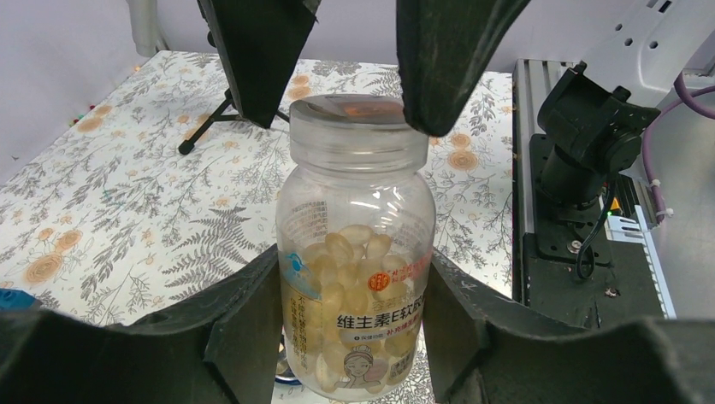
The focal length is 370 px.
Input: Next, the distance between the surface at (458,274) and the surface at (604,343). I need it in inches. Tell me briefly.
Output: Estimated: 2.6 inches.
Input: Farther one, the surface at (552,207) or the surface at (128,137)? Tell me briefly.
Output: Farther: the surface at (128,137)
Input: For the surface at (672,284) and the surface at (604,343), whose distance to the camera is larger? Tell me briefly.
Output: The more distant is the surface at (672,284).
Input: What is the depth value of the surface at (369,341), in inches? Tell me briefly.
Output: Somewhere near 4.3 inches.
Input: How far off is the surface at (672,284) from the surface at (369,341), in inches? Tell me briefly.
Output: Best guess: 15.6 inches.
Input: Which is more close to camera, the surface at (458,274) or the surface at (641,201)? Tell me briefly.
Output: Looks like the surface at (458,274).
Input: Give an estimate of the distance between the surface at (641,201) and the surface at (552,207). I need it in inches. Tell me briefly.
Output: About 4.4 inches, straight-line.
